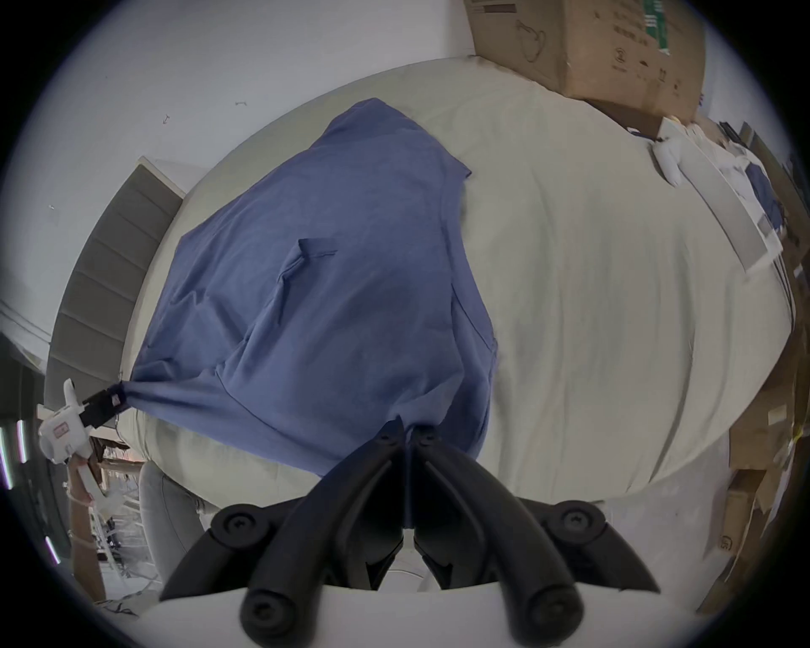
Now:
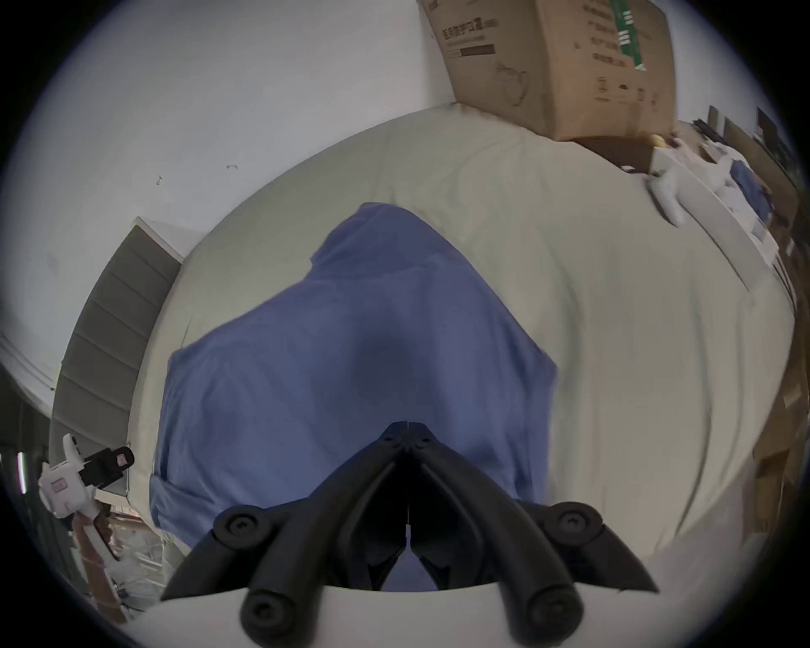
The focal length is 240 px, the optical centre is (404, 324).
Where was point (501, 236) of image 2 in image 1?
[488, 155]
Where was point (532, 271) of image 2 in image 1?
[512, 184]
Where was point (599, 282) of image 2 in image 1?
[580, 203]
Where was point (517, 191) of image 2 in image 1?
[513, 126]
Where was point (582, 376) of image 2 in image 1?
[552, 274]
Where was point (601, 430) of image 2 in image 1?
[570, 331]
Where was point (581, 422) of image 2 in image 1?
[548, 317]
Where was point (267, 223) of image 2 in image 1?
[272, 150]
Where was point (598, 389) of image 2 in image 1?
[568, 290]
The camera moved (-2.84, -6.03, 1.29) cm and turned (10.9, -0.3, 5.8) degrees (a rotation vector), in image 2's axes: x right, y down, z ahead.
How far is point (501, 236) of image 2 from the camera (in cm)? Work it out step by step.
Match in image 1: (488, 155)
Lens distortion: too large to triangulate
Depth by eye ≈ 24.6 cm
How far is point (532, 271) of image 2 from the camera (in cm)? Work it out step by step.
Match in image 1: (512, 184)
Lens distortion: too large to triangulate
Depth by eye ≈ 21.4 cm
